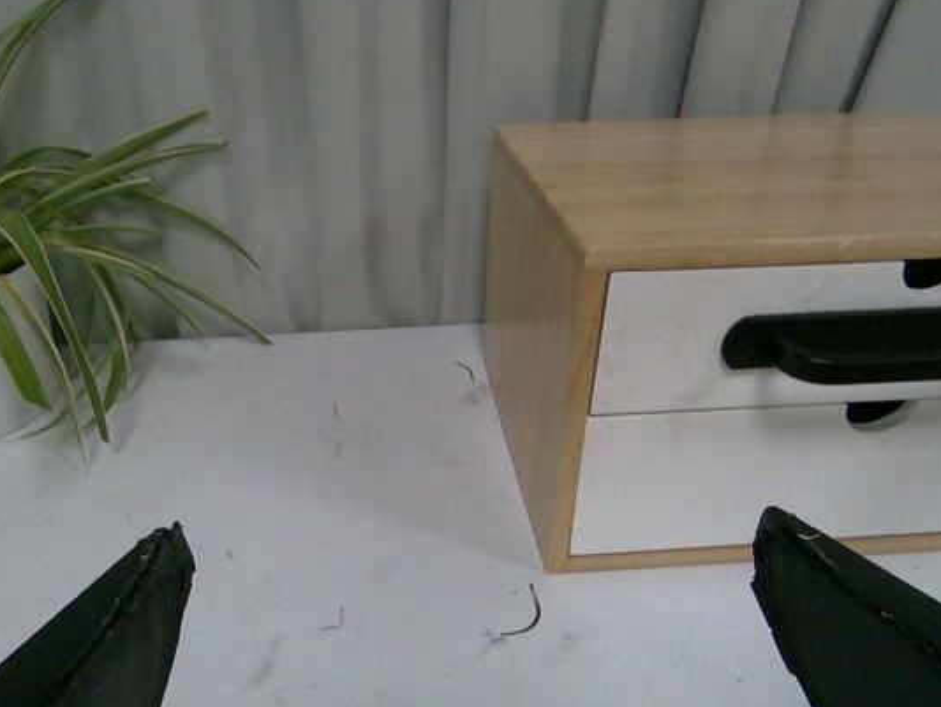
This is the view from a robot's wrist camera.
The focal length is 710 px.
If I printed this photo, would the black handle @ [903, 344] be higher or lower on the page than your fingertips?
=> higher
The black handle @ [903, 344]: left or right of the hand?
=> right
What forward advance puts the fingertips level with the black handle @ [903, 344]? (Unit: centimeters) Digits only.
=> 20.0
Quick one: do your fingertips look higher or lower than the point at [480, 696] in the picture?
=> higher
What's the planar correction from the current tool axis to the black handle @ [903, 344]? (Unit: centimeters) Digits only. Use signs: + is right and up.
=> (22.5, -7.9)
